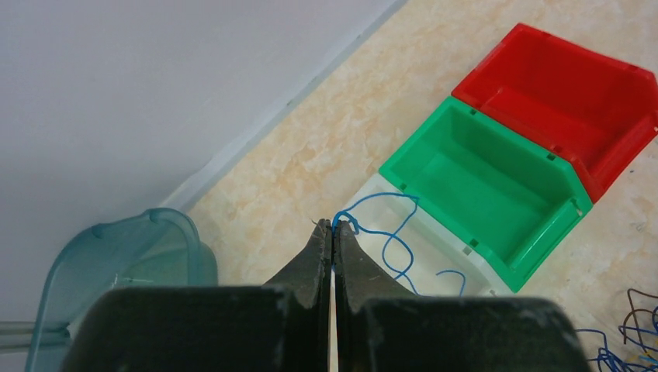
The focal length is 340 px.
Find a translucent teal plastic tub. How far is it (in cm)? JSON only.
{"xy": [501, 191], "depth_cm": 39.4}
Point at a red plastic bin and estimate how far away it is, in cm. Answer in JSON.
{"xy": [574, 98], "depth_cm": 38.2}
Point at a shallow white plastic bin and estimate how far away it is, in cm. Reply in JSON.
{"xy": [424, 226], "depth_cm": 33.5}
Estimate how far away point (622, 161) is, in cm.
33.4
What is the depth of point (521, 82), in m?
0.423
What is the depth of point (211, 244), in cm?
49.8
